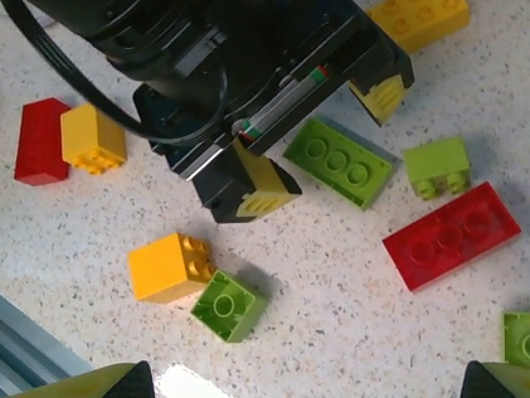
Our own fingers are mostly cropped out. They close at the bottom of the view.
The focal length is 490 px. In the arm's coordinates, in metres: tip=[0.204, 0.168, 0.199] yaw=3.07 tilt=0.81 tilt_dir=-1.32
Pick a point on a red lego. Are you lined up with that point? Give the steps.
Red lego: pixel (452, 234)
Spot straight below the gripper: (420, 367)
Offset right in the image ≈ 0.023 m
Offset up in the image ≈ 0.066 m
Image right, in the arm's axes = (cos(yaw), sin(yaw)) = (cos(3.07), sin(3.07)) = (-0.997, 0.072)
Image up, in the arm's axes = (-sin(yaw), cos(yaw)) = (-0.072, -0.997)
Move = offset right × image right + offset up × image up = 0.023 × (-0.997, 0.072) + 0.066 × (-0.072, -0.997) = (-0.028, -0.064) m
Goal = tip + move = (0.204, 0.168) + (-0.028, -0.064) = (0.176, 0.104) m
Length of the move = √((-0.028)² + (-0.064)²) = 0.070 m
Lined up (within 0.02 m)? 0.070 ≥ 0.02, so no
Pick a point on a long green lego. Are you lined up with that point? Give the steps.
Long green lego: pixel (339, 161)
Spot straight below the gripper: (420, 367)
Offset right in the image ≈ -0.039 m
Offset up in the image ≈ 0.119 m
Image right, in the arm's axes = (cos(yaw), sin(yaw)) = (cos(3.07), sin(3.07)) = (-0.997, 0.072)
Image up, in the arm's axes = (-sin(yaw), cos(yaw)) = (-0.072, -0.997)
Move = offset right × image right + offset up × image up = -0.039 × (-0.997, 0.072) + 0.119 × (-0.072, -0.997) = (0.030, -0.121) m
Goal = tip + move = (0.204, 0.168) + (0.030, -0.121) = (0.234, 0.047) m
Length of the move = √(0.030² + (-0.121)²) = 0.125 m
Lined up (within 0.02 m)? 0.125 ≥ 0.02, so no
